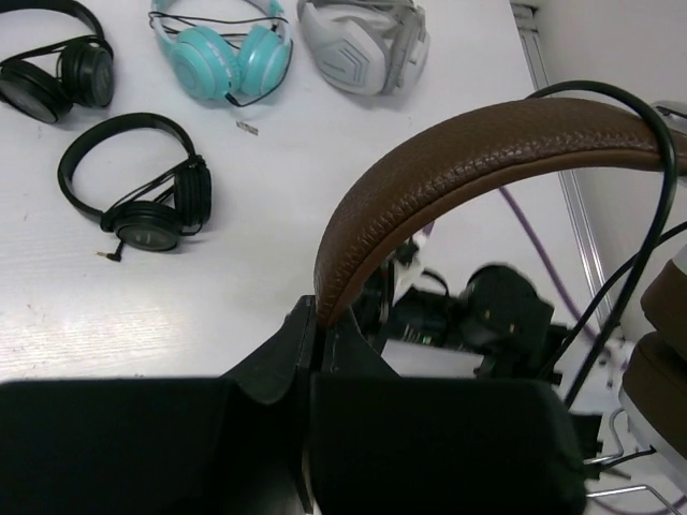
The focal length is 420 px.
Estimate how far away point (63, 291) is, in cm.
44.8
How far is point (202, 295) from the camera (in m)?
0.496
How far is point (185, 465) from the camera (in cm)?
3.1
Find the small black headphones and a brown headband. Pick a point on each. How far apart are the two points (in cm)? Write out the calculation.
Small black headphones: pixel (151, 225), depth ≈ 43.5 cm
Brown headband: pixel (480, 150), depth ≈ 9.2 cm
Gap across the image ≈ 22.9 cm
Depth gap = 43.5 − 9.2 = 34.3 cm
Distance = √(gap across the image² + depth gap²) = √(22.9² + 34.3²) = 41.2 cm
